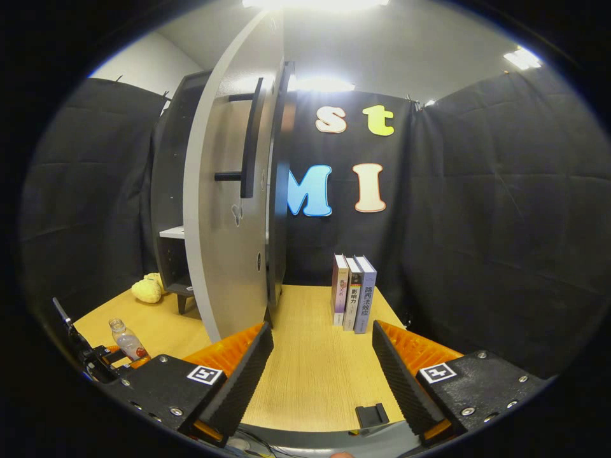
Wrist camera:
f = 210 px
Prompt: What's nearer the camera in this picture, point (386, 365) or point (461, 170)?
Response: Point (386, 365).

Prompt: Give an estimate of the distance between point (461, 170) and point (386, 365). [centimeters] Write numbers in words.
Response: Ninety-two centimetres.

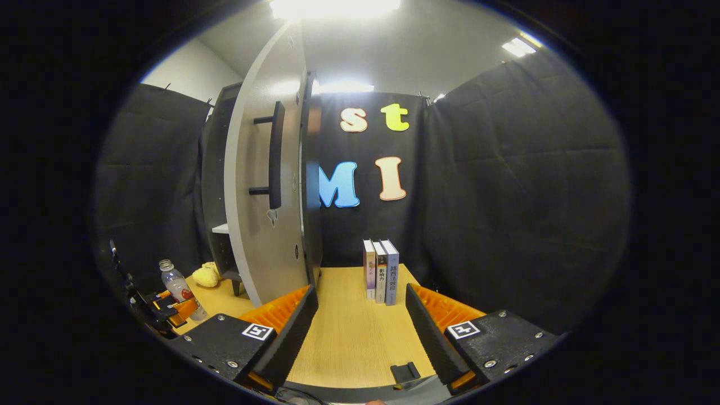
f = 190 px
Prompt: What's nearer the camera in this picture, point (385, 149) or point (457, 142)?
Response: Point (457, 142).

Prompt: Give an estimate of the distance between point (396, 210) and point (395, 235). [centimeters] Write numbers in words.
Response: Seventeen centimetres.

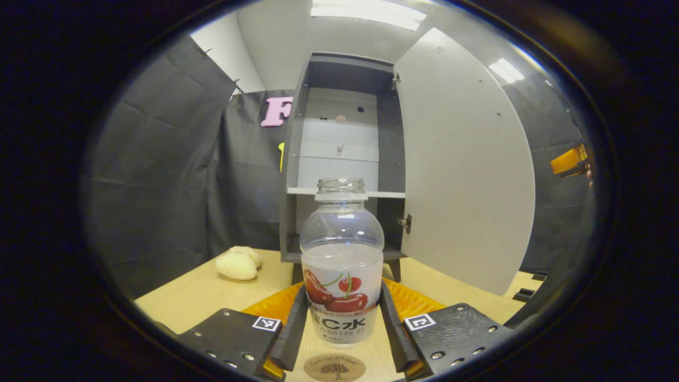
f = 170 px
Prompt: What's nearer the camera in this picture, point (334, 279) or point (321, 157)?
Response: Point (334, 279).

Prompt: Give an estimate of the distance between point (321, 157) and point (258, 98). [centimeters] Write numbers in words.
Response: One hundred six centimetres.

